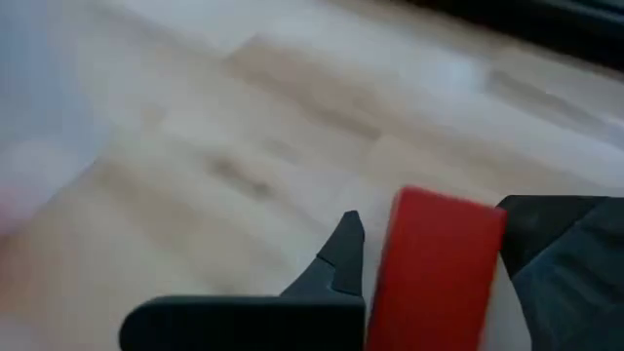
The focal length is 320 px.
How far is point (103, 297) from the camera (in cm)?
9.9
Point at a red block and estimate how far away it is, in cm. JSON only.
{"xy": [445, 229], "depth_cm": 9.5}
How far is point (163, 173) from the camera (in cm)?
12.0
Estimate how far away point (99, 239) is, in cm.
10.7
